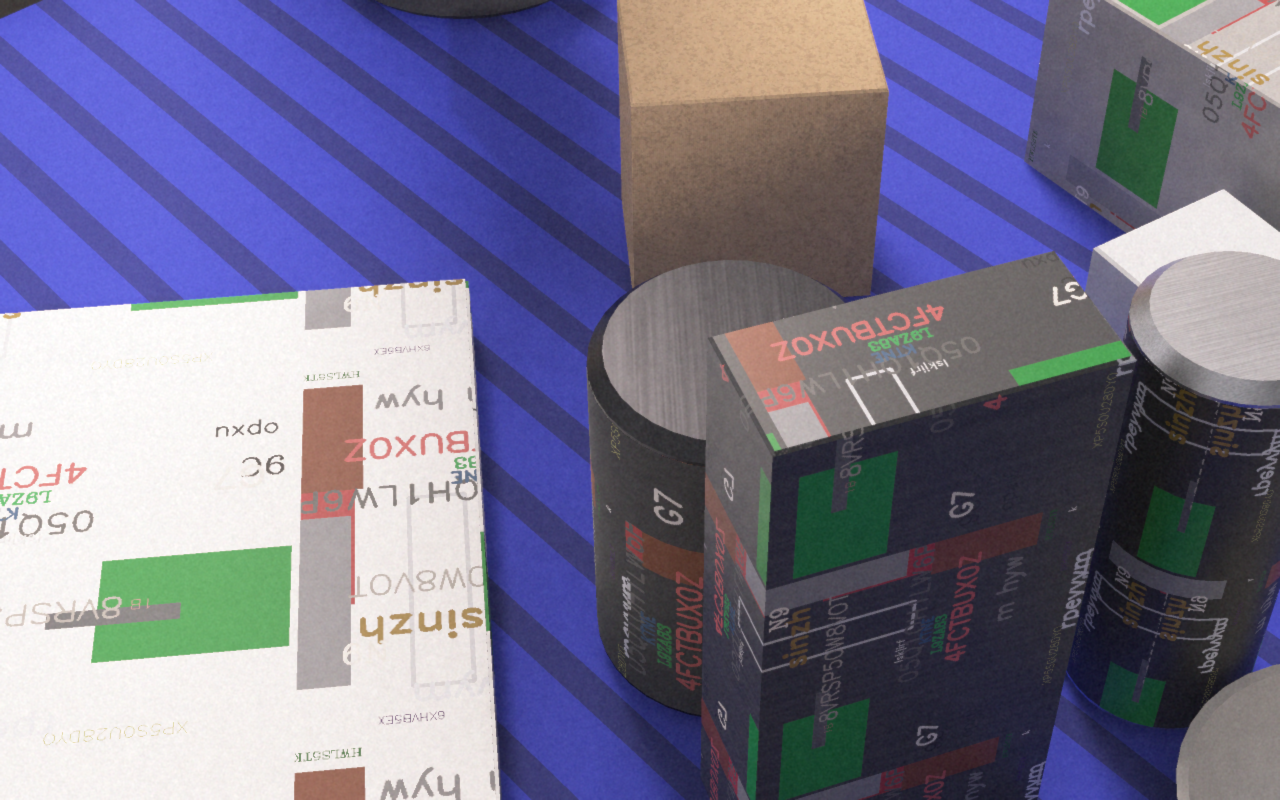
Of the spot at pixel 155,592 and the spot at pixel 906,128, the camera is closer to the spot at pixel 155,592.
The can at 1188,496 has a depth from the camera of 489 mm.
The camera sees the box at 903,536 at a depth of 440 mm.
The camera's distance to the spot at pixel 1146,566 comes out to 512 mm.
